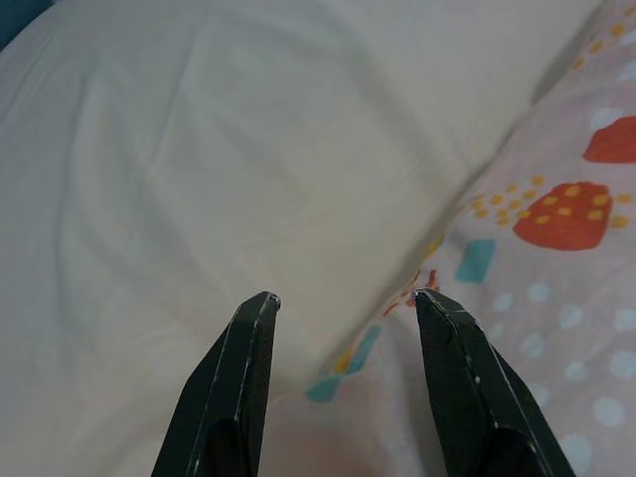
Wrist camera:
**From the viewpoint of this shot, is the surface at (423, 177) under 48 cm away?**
Yes

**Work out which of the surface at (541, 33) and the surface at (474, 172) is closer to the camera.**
surface at (474, 172)

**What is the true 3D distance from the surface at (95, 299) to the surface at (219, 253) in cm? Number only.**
10.1

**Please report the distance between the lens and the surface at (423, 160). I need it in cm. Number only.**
31.7

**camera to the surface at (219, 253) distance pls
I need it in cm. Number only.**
30.6

